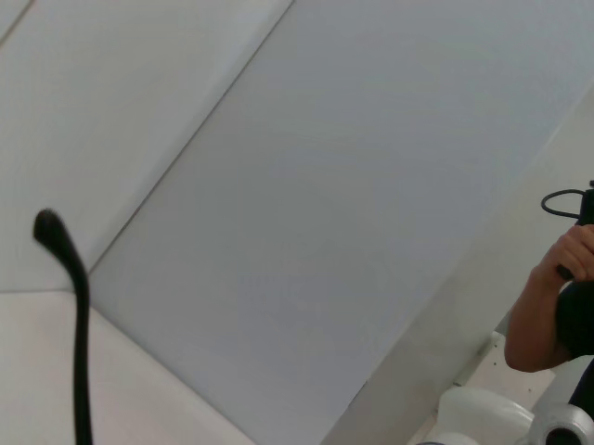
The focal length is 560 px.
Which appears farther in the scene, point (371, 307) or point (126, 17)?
point (371, 307)

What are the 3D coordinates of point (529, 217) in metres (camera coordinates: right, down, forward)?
(0.592, -0.019, 1.414)

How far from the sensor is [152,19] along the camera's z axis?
494 millimetres

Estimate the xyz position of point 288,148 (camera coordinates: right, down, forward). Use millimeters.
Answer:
(-3, -90, 663)

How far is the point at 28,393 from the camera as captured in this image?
1.726ft

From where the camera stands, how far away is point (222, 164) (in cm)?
66.4

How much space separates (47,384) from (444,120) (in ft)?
1.670

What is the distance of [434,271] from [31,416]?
43.1 centimetres

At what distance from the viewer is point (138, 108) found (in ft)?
1.829

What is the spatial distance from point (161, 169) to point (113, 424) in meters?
0.282

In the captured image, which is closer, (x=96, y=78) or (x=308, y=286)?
(x=96, y=78)

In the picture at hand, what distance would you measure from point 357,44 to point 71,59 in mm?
349

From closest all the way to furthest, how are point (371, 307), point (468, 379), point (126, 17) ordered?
point (126, 17)
point (371, 307)
point (468, 379)

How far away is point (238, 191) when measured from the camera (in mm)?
661

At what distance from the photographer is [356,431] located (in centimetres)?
141.8

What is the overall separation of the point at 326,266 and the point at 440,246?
0.131m

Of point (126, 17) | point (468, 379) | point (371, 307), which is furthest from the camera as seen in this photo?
point (468, 379)

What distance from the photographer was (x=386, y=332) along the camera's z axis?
639mm

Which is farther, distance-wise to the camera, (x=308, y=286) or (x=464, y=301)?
(x=464, y=301)

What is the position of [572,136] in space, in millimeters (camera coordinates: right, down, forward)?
(744, -234, 1510)

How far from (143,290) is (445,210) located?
359 millimetres

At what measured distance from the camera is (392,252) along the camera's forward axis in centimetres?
64.5

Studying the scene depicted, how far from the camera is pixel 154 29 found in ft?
1.649
